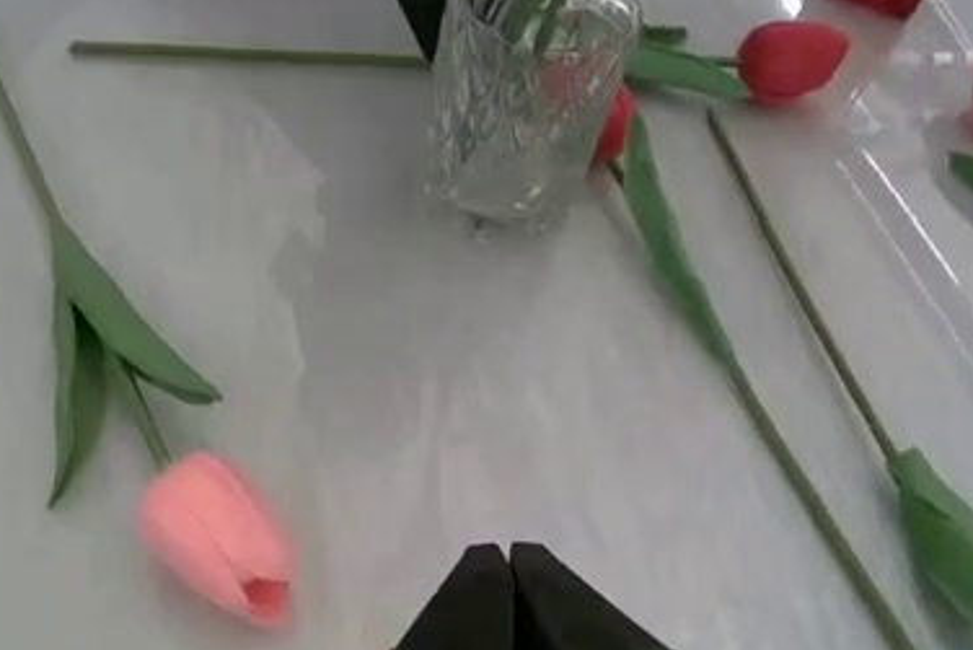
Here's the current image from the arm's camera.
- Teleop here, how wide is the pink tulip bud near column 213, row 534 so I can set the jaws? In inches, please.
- 1.2 inches
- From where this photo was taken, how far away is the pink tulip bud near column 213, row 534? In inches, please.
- 8.5 inches
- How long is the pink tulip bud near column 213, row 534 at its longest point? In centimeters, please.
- 5.0 centimeters
